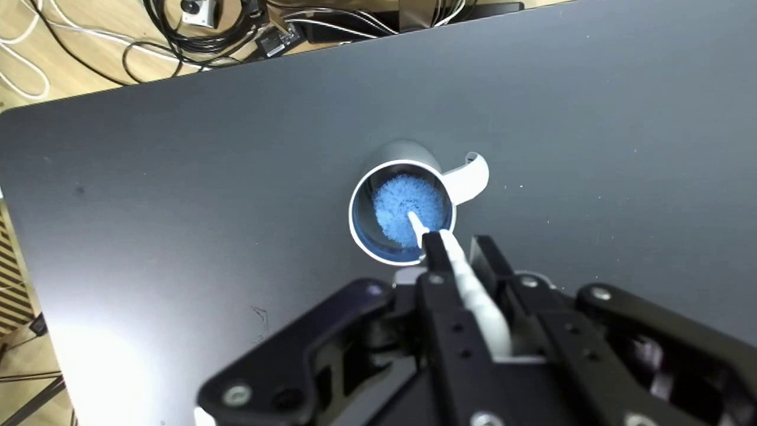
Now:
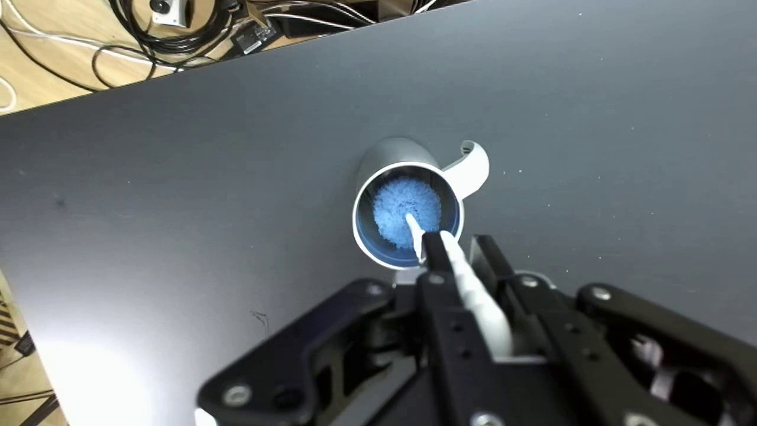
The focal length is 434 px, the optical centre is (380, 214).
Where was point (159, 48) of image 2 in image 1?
[187, 46]
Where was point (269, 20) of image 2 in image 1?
[294, 25]
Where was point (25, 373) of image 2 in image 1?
[37, 352]
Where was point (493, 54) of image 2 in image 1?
[501, 70]
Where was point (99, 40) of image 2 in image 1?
[131, 36]
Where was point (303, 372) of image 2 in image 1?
on the gripper
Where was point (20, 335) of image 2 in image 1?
[35, 315]
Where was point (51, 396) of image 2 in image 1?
[58, 377]
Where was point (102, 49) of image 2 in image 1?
[132, 45]
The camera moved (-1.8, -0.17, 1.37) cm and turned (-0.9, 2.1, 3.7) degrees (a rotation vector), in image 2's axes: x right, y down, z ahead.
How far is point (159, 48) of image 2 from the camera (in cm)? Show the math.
Match in image 1: (187, 46)
Lens distortion: small
Corrected for the turn = (187, 46) rotated by (0.9, -2.1, -3.7) degrees = (155, 49)
Parallax in x = 155 - 159 = -4 px, too small to triangulate
Estimated depth: about 123.9 cm
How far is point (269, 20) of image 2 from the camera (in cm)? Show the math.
Match in image 1: (294, 25)
Lens distortion: small
Corrected for the turn = (294, 25) rotated by (0.9, -2.1, -3.7) degrees = (264, 22)
Parallax in x = 264 - 269 = -5 px, too small to triangulate
Estimated depth: about 120.6 cm
